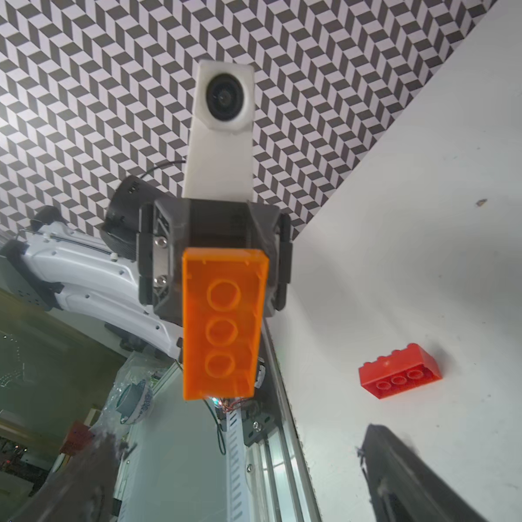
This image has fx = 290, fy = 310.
For a robot that picked up the orange oblong lego brick at (220,326), which way would it carry it to reach the red brick at (399,377), left or right in the frame? -> right
Compared with the red brick at (399,377), is the orange oblong lego brick at (220,326) closer to the camera or farther from it? -> closer
